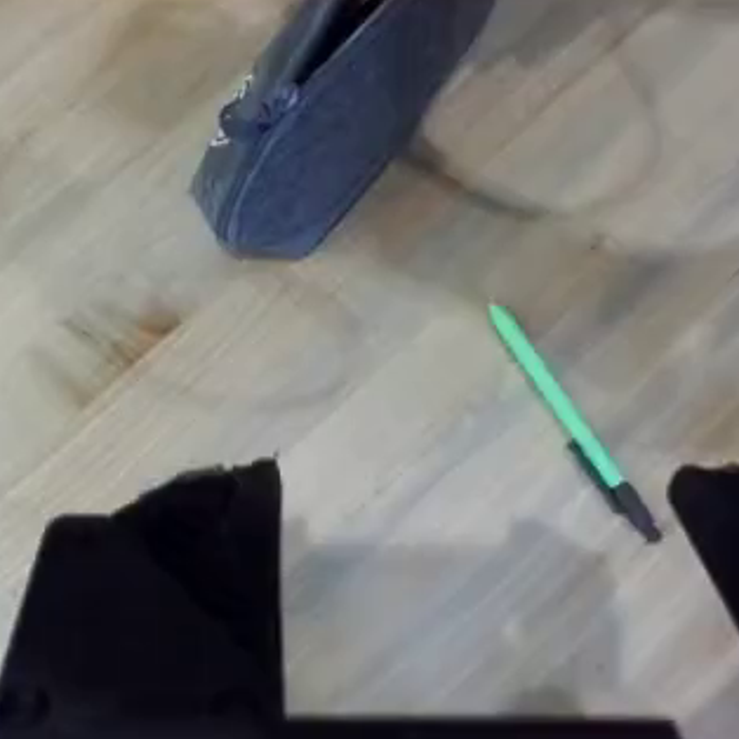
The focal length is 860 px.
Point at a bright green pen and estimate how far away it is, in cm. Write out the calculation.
Location: (627, 502)
Endpoints: (489, 308), (653, 541)
Span in pixels = √((653 − 489)² + (541 − 308)²) = 285 px
Physical span ≈ 14.4 cm
Depth = focal length × physical span ÷ span in pixels = 860 × 14.4 ÷ 285 = 43.5 cm
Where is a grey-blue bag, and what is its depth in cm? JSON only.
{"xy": [323, 114], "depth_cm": 39.1}
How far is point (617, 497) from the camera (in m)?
0.432
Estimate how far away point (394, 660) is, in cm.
42.6
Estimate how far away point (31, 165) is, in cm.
48.6
